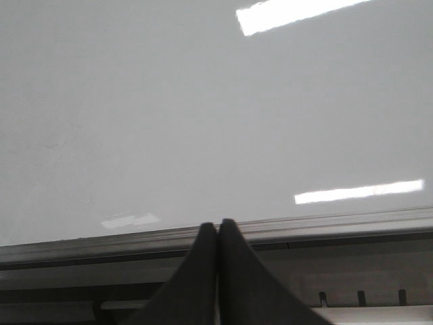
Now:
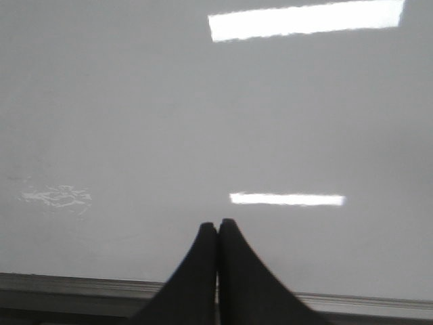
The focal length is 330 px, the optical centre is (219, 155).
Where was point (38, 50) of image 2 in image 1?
[58, 20]
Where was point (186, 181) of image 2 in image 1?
[220, 112]
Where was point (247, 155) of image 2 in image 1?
[284, 68]
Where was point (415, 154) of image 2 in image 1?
out of view
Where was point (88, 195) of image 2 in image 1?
[122, 147]
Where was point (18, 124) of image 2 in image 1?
[49, 93]
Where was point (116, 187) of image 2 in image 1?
[148, 133]
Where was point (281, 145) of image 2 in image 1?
[323, 47]
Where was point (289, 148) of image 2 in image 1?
[332, 48]
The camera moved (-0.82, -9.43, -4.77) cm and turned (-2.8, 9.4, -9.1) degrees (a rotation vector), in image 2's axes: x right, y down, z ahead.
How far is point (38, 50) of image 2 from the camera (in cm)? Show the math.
In image 1: (58, 20)
Lens distortion: small
With the camera's turn undone = (58, 20) rotated by (2.8, -9.4, 9.1) degrees = (8, -45)
Parallax in y = -45 - 50 = -95 px
Pixels from centre = -45 - 155 = -200 px
Depth = (focal length * move down - pixels from centre * move ahead) / parallax = (330 * (-9.43) - (-200) * (-4.77)) / (-95) = (-3111.9 - 954) / (-95) = -4065.9 / (-95) = 42.8 cm
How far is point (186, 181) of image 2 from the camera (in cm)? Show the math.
In image 1: (220, 112)
Lens distortion: small
With the camera's turn undone = (220, 112) rotated by (2.8, -9.4, 9.1) degrees = (174, 91)
Parallax in y = 91 - 181 = -90 px
Pixels from centre = 91 - 155 = -64 px
Depth = (focal length * move down - pixels from centre * move ahead) / parallax = (330 * (-9.43) - (-64) * (-4.77)) / (-90) = (-3111.9 - 305.28) / (-90) = -3417.18 / (-90) = 38.0 cm
